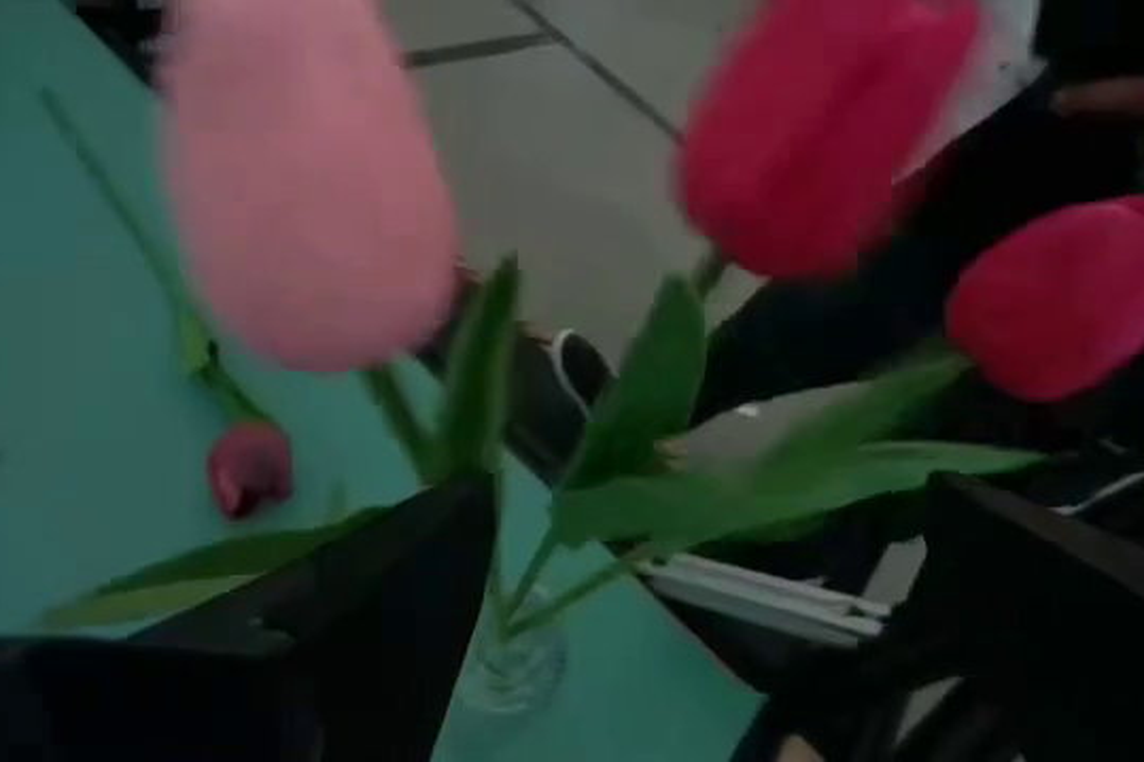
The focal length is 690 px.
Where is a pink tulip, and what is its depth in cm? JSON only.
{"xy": [251, 453], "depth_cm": 32.8}
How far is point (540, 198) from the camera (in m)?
1.851
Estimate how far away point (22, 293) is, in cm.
35.6
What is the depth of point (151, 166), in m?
0.433
